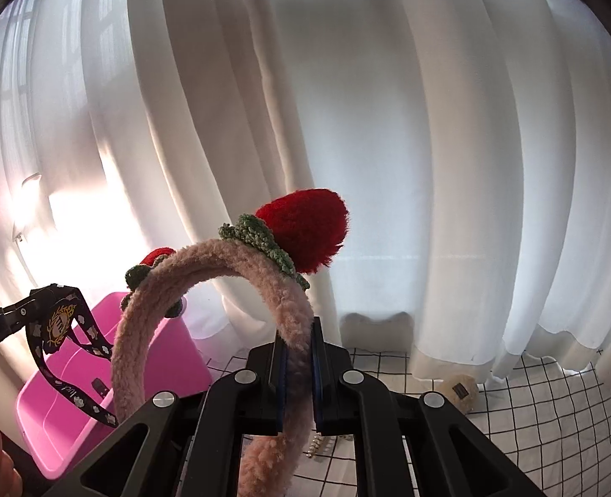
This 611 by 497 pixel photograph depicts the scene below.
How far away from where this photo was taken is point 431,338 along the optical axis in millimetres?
302

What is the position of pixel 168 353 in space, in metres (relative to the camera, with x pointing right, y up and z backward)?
(-0.197, -0.149, -0.316)

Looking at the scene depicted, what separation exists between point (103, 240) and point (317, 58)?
51.8 centimetres

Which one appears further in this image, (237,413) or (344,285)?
(344,285)

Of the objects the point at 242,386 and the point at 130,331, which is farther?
the point at 130,331

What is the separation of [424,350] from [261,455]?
31.5cm

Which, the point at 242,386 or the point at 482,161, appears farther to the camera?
the point at 482,161

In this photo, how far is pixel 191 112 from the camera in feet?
0.842

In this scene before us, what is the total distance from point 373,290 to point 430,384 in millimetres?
184

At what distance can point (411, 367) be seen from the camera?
1.184 feet

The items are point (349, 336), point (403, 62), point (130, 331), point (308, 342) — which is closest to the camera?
point (308, 342)

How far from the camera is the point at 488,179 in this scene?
0.606 ft

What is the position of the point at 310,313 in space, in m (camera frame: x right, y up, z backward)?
(0.002, -0.028, -0.110)

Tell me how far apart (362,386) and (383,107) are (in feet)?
0.871

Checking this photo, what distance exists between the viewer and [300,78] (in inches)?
9.63

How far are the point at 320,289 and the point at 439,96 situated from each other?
0.241 metres

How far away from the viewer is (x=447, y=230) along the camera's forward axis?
0.229m

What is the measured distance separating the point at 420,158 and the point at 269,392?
0.892ft

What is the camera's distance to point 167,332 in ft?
1.035

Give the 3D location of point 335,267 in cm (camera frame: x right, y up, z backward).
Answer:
(4.2, -2.7, -36.4)

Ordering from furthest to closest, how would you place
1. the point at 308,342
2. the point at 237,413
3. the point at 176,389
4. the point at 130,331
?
the point at 176,389 → the point at 130,331 → the point at 308,342 → the point at 237,413

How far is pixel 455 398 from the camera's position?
273 millimetres

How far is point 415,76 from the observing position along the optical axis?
21.1 cm
